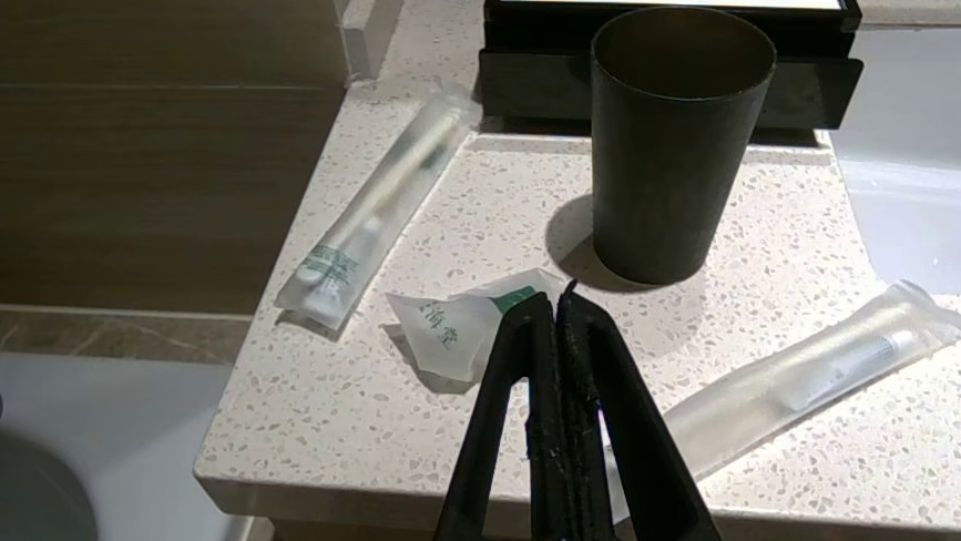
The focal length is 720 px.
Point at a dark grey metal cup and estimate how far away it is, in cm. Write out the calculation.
Location: (684, 60)
Edge pixels: (683, 7), (683, 278)
Size in the image = 278 − 7 = 271 px
Physical size ≈ 12.4 cm
Depth = focal length × physical size ÷ size in the image = 720 × 12.4 ÷ 271 = 32.9 cm
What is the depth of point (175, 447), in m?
0.593
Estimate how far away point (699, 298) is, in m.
0.361
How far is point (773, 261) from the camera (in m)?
0.375
